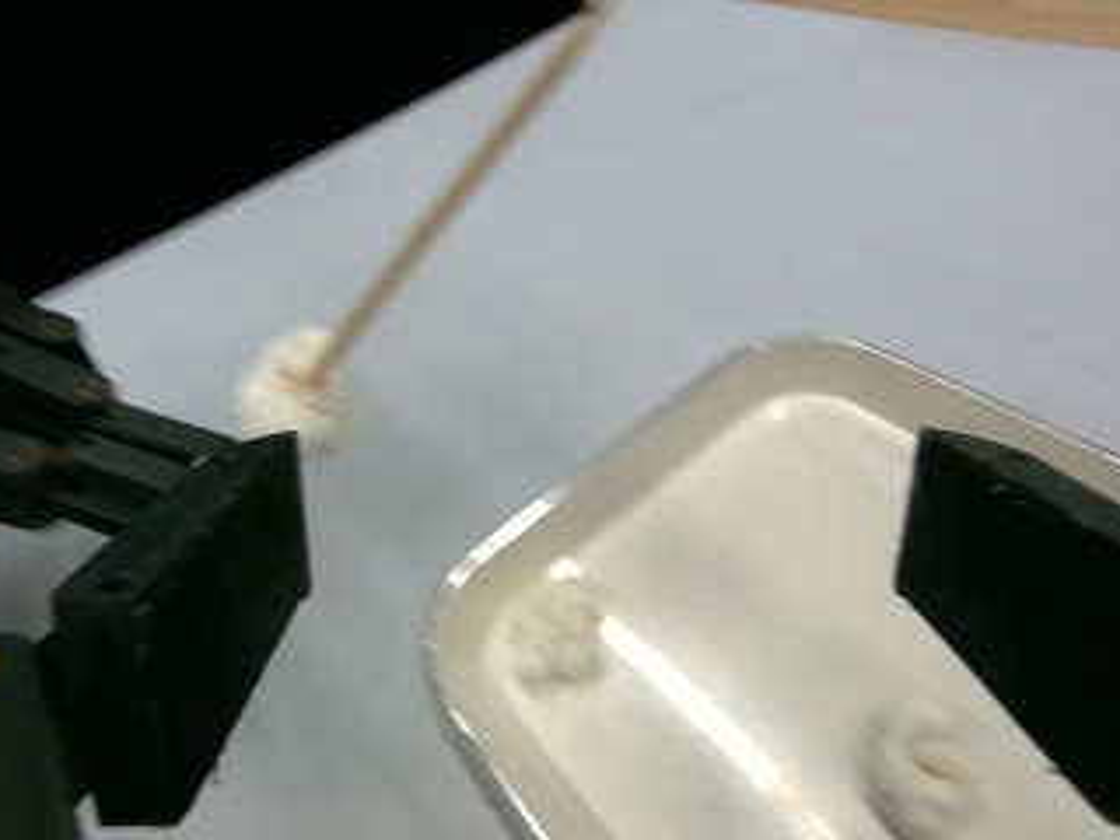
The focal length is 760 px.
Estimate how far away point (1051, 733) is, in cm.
7.3
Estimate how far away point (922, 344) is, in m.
0.233
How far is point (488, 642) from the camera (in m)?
0.195
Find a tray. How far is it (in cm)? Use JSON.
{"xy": [677, 649], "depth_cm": 18.3}
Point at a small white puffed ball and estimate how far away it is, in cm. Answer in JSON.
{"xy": [918, 743], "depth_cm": 15.5}
